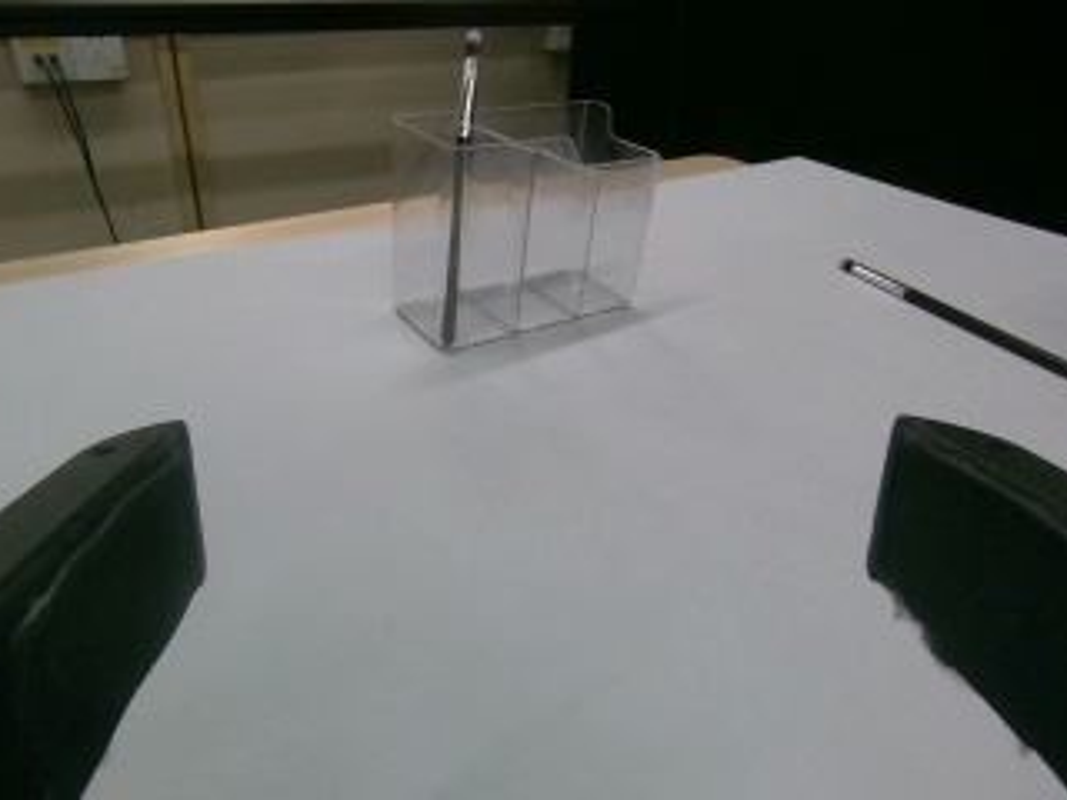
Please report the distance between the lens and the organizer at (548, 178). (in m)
0.334 m
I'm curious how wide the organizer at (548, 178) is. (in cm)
13.2 cm
